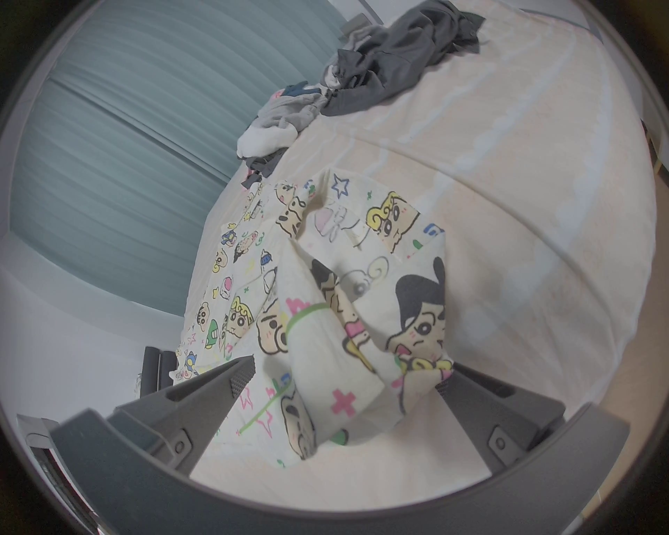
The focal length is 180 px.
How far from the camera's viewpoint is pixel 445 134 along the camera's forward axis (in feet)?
0.388

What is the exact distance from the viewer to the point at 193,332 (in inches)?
13.22

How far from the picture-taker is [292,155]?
13.30 inches

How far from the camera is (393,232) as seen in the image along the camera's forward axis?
0.111 meters

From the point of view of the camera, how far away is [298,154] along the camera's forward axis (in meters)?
0.319

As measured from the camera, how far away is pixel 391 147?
0.151 meters

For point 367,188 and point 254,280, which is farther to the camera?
point 254,280

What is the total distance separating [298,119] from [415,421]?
21.66 inches

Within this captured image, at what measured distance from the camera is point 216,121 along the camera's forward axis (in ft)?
3.034

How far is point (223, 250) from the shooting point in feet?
1.002

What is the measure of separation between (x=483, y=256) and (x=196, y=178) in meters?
1.684

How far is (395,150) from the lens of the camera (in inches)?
5.79

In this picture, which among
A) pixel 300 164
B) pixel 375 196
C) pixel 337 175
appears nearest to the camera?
pixel 375 196

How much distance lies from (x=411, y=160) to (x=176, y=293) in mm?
2267

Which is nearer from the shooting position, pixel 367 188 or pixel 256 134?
pixel 367 188

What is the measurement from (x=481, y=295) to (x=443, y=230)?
1.73 inches

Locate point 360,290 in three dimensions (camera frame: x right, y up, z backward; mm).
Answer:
(17, -15, -114)

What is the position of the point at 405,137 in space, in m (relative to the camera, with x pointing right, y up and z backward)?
(0.071, 0.130, -0.149)

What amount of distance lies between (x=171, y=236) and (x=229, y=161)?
2.725 ft

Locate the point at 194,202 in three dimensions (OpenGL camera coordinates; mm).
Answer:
(-1145, 530, -1199)

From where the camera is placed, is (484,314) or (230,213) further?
(230,213)

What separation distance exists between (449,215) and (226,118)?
1594mm

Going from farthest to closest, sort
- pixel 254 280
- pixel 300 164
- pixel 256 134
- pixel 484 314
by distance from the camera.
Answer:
pixel 256 134 → pixel 300 164 → pixel 254 280 → pixel 484 314
